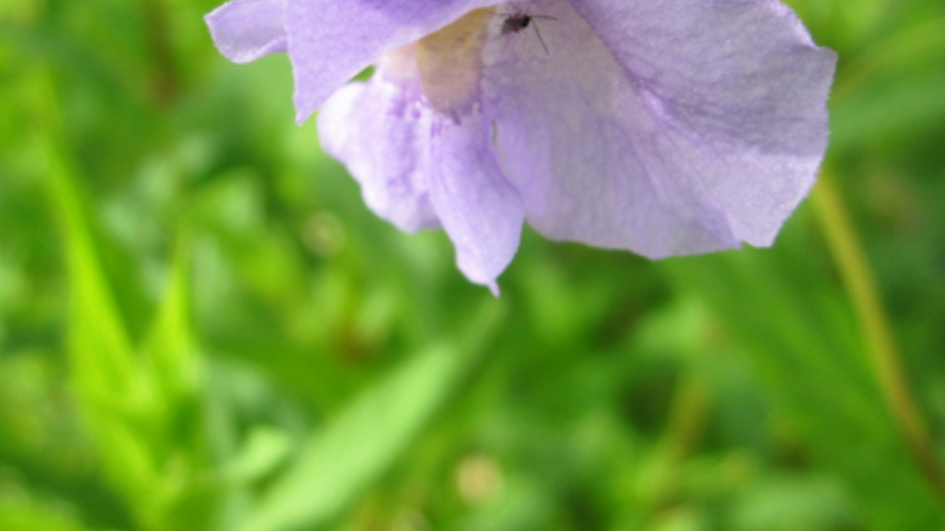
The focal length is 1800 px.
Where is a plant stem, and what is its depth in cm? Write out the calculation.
Position in the image: (872, 318)
Edge pixels: (819, 174), (932, 478)
Size in pixels = √((932 - 819)² + (478 - 174)²) = 324 px
Actual size ≈ 1.8 cm
Distance from the camera = focal length × actual size / size in pixels = 1800 × 1.8 / 324 = 10.0 cm
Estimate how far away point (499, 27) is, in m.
0.077
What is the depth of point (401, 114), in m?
0.080
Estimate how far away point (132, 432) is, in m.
0.099
